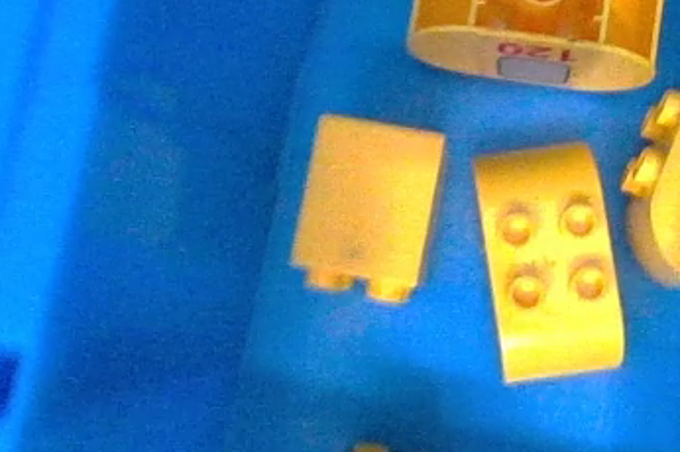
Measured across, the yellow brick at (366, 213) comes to 32mm.
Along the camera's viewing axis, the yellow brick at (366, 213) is 191mm out.
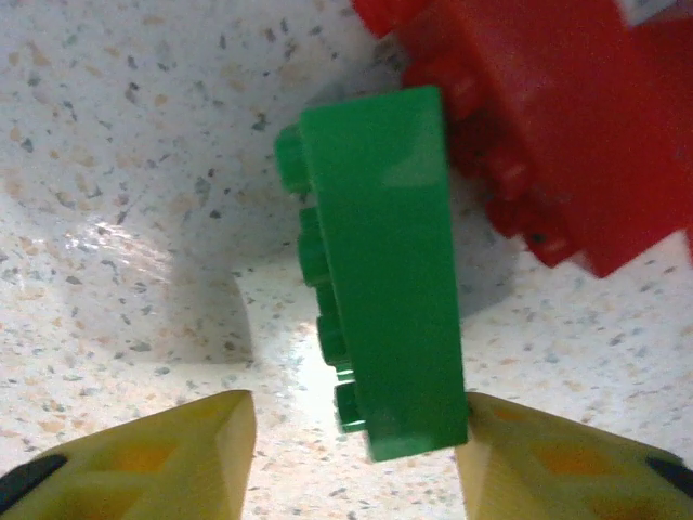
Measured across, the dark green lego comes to 23mm.
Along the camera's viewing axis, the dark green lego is 64mm out.
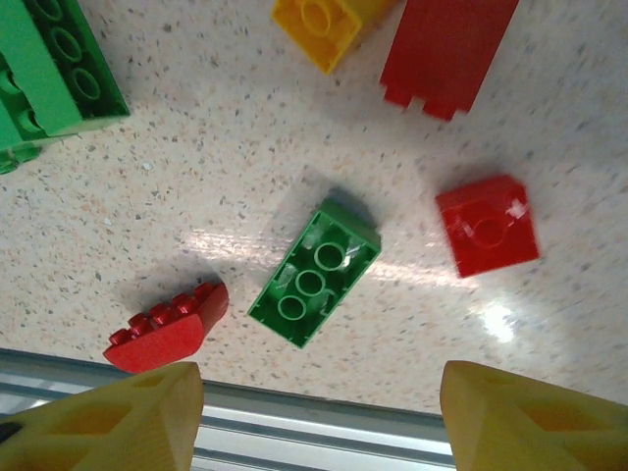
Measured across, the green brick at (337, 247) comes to 31mm.
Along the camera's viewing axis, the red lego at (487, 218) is 146mm out.
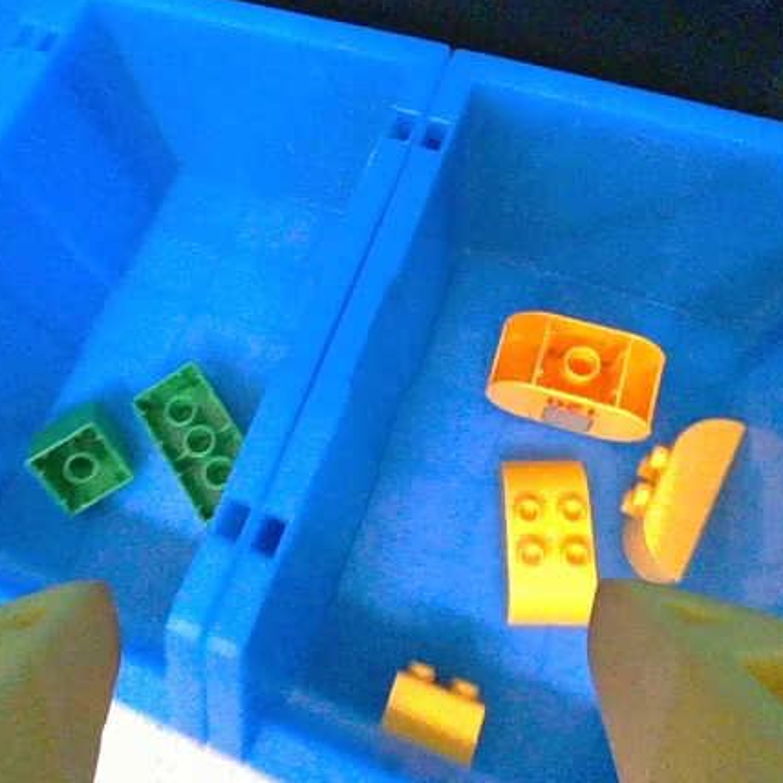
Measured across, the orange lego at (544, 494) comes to 33mm.
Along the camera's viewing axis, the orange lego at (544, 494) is 273mm out.
